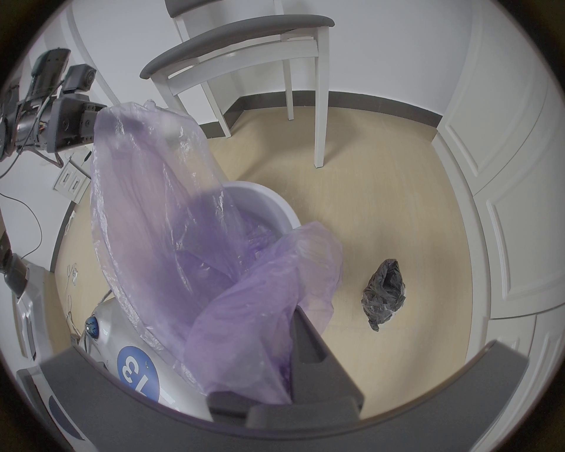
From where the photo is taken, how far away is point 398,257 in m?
0.36

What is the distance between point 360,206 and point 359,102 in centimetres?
66.2

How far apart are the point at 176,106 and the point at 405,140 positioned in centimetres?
88.5

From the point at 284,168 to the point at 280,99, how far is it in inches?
20.92

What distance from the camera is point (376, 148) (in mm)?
529

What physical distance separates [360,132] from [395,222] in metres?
0.45

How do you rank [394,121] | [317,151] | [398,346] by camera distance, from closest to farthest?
[398,346] → [317,151] → [394,121]

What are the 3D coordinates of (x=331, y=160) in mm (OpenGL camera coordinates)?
(184, 245, -527)

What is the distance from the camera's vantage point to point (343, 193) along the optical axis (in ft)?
1.51

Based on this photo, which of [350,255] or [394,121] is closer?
[350,255]

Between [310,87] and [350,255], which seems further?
[310,87]

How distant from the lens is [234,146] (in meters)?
0.64

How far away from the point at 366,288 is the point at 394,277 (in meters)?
0.07

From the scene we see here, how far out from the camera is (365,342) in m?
0.29

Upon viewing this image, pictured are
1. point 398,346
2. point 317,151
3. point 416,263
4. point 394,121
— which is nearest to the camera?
point 398,346

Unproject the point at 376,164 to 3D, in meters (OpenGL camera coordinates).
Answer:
(0.356, 0.231, -0.494)

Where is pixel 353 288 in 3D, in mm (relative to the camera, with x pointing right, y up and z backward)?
(181, -158, -348)

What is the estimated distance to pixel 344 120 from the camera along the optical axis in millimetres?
630

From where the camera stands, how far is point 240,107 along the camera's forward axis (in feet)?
2.46

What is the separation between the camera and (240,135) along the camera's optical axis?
676 millimetres

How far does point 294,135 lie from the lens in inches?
24.22

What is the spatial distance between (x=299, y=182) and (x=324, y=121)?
208 mm
